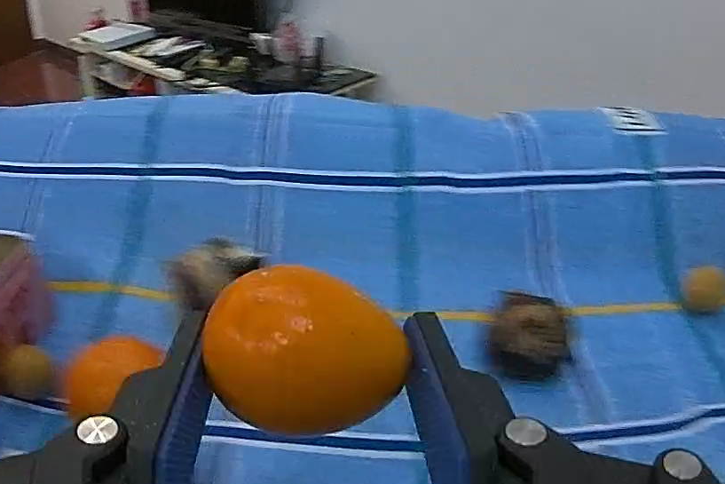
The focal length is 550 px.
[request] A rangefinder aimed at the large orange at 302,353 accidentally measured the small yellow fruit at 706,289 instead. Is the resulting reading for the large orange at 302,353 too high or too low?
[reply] too high
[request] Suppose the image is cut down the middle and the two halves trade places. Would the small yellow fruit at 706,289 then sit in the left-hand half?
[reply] yes
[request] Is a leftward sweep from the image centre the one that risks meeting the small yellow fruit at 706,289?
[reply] no
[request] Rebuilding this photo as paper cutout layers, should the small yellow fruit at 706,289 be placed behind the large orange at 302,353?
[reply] yes
